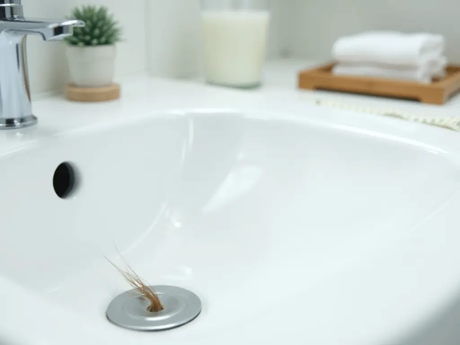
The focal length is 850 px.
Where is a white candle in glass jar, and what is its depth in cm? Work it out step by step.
Location: (234, 46)
Edge pixels: (232, 85), (237, 11)
Size in the image = √((237 - 232)² + (85 - 11)²) = 74 px
Physical size ≈ 8.6 cm
Depth = focal length × physical size / size in the image = 850 × 8.6 / 74 = 98.8 cm
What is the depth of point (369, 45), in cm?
97.1
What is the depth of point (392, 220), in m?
0.72
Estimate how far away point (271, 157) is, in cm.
83.1
